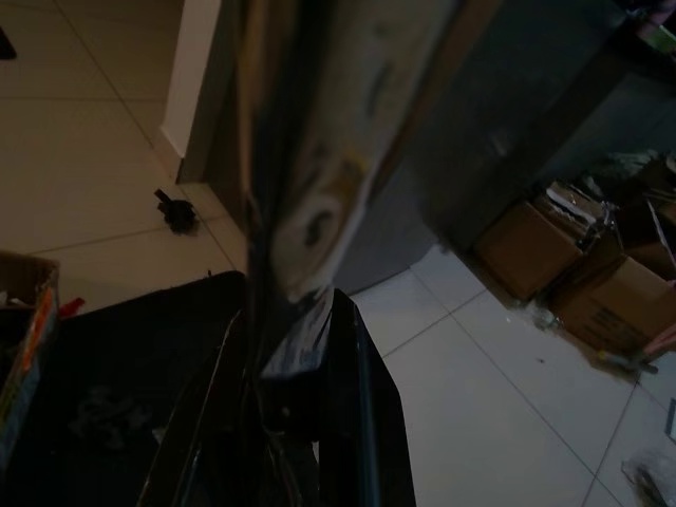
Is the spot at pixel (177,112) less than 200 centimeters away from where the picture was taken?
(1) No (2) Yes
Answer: 2
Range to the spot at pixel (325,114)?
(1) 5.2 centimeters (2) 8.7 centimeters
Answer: 1
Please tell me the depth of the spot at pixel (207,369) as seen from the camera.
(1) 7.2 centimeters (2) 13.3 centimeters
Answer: 1
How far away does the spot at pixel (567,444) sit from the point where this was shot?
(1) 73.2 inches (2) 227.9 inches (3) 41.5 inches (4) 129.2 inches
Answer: 3
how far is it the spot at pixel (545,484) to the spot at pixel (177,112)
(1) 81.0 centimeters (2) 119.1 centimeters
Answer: 2
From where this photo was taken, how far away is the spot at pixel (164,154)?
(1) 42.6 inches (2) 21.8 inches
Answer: 1
